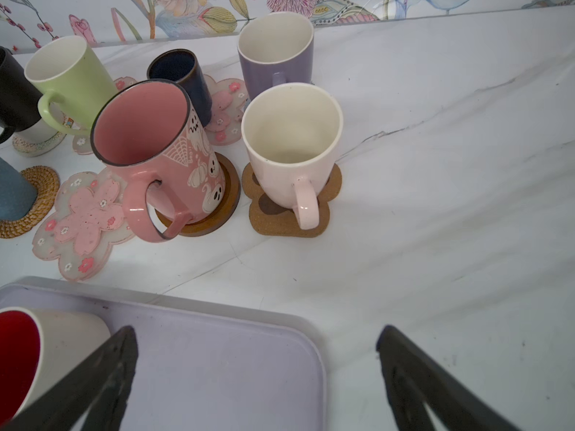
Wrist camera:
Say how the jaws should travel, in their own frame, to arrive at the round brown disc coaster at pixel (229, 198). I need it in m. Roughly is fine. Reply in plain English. Measured from the fingertips in the gripper's frame, the round brown disc coaster at pixel (229, 198) lies 0.03 m to the left, 0.04 m down and 0.20 m forward.
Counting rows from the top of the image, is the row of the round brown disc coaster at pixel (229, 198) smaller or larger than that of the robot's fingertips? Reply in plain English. The row number is smaller for the round brown disc coaster at pixel (229, 198).
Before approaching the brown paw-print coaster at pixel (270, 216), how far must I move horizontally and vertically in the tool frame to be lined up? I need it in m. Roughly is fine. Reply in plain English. The sideways and vertical offset from the gripper's axis to the brown paw-print coaster at pixel (270, 216) is 0.02 m to the right and 0.05 m down.
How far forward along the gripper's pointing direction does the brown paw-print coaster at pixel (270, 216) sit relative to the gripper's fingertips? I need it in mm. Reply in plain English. Along where the gripper points, the separation between its tips and the brown paw-print coaster at pixel (270, 216) is 178 mm.
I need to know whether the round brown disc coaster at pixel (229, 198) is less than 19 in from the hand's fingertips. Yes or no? Yes.
